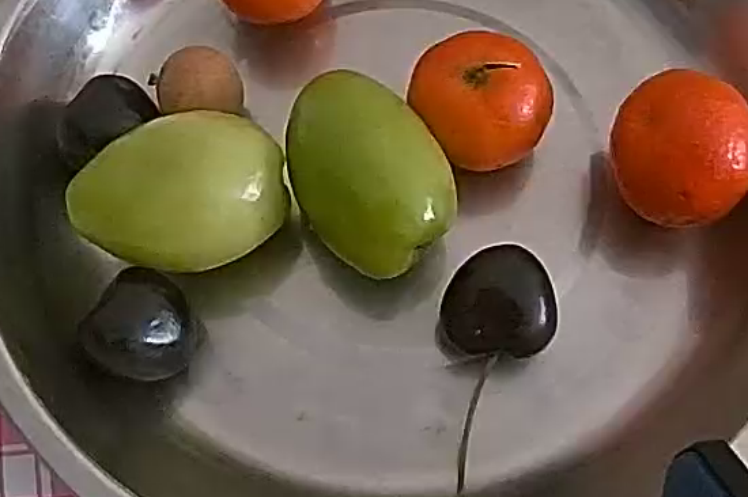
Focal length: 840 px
If only a small patch of counter is free, is the pale green fruit at (191, 188) the worse one to put there rather than the bowl at (289, 469)?
Answer:
no
When resizing the outline of the bowl at (289, 469) to match the pale green fruit at (191, 188), would a scale factor below 1 be an error?
Answer:
no
Because of the pale green fruit at (191, 188), which side of the frame is the risky lane, left or right?
Answer:
left
